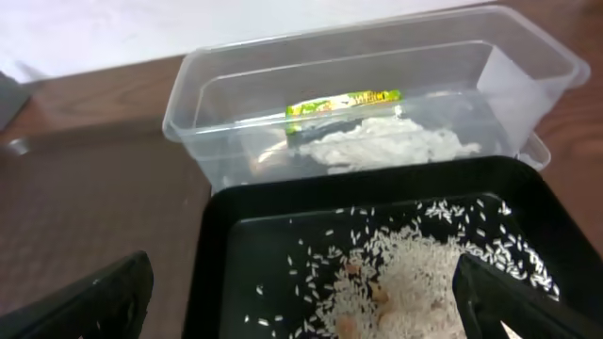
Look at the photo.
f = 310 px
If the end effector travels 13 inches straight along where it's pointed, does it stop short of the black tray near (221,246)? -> no
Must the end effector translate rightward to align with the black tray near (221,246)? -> no
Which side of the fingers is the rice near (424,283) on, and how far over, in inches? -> right 3.7 inches
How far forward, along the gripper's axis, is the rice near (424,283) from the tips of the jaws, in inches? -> 3.9 inches
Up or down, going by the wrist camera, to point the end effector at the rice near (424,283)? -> down
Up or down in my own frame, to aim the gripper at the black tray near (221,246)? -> down
